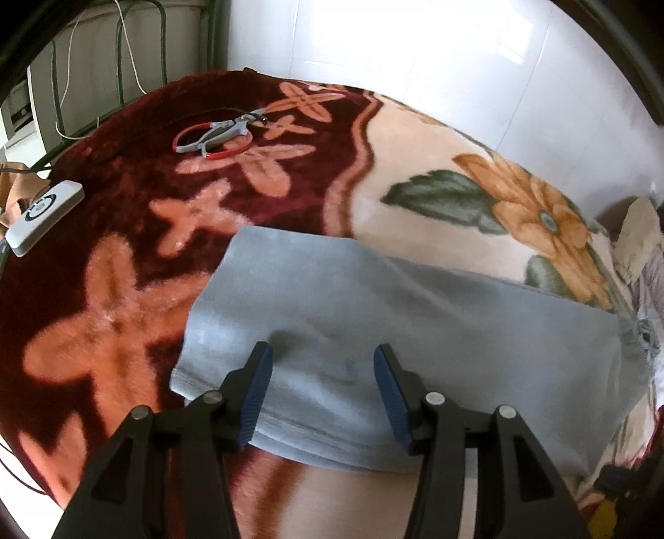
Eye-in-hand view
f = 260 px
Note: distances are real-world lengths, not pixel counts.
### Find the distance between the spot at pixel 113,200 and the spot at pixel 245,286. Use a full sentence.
In the real scene, the spot at pixel 113,200 and the spot at pixel 245,286 are separated by 178 mm, point to point.

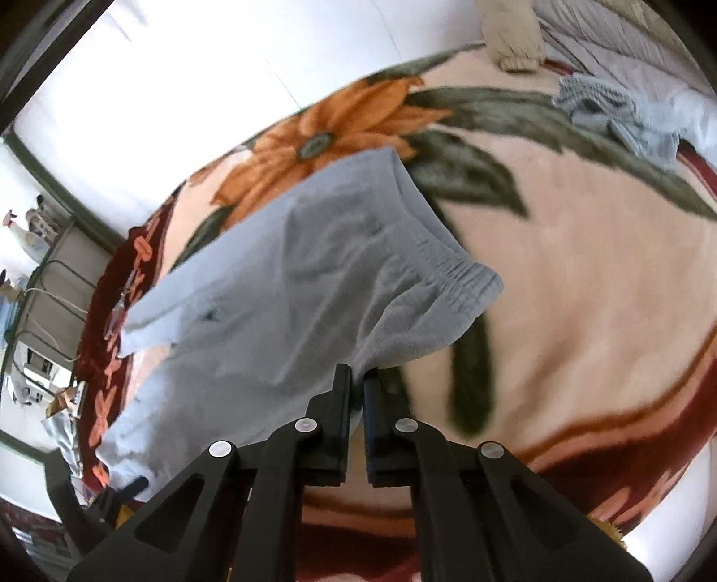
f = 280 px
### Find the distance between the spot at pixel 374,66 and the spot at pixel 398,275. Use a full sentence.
In the real scene, the spot at pixel 374,66 and the spot at pixel 398,275 are separated by 730 mm, point to point.

